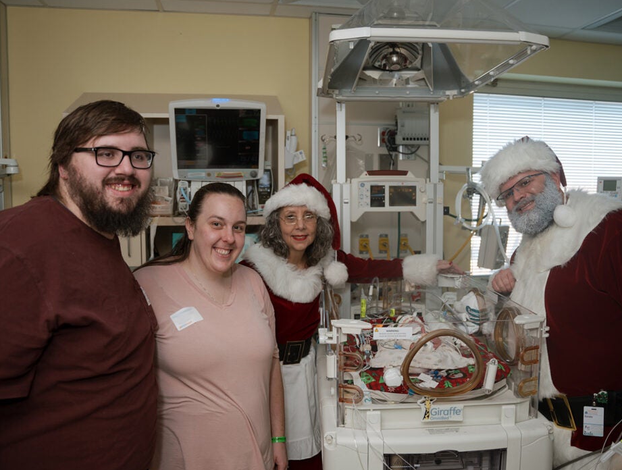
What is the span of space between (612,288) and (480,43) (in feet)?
2.97

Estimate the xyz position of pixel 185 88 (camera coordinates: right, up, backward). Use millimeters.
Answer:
(-854, 995, -3233)

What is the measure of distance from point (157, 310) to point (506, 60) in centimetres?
150

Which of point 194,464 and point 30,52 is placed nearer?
point 194,464

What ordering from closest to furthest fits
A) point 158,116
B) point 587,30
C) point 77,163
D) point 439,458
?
1. point 77,163
2. point 439,458
3. point 158,116
4. point 587,30

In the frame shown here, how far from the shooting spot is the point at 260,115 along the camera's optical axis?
2818mm

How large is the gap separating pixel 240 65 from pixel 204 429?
8.45 feet

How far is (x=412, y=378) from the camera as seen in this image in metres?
1.39

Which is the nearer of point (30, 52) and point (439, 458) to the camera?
point (439, 458)

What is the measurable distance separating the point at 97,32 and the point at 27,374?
285cm

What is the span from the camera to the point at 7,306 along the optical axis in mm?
924

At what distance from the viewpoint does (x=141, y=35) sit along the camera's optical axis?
3194 mm

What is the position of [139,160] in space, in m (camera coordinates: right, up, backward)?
(-0.41, 0.18, -1.15)

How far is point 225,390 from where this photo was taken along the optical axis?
1.39 meters

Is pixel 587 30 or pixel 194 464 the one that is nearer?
pixel 194 464

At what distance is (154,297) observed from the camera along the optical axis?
4.65ft

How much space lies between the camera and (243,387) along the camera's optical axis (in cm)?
141

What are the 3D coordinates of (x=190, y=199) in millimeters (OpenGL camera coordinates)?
(-735, 216, -2887)

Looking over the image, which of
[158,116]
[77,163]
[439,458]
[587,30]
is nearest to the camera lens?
[77,163]

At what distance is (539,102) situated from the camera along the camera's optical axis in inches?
155

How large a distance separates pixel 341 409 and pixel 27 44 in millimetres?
3155

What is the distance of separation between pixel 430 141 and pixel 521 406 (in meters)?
1.65

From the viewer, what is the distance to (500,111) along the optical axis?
12.8 ft
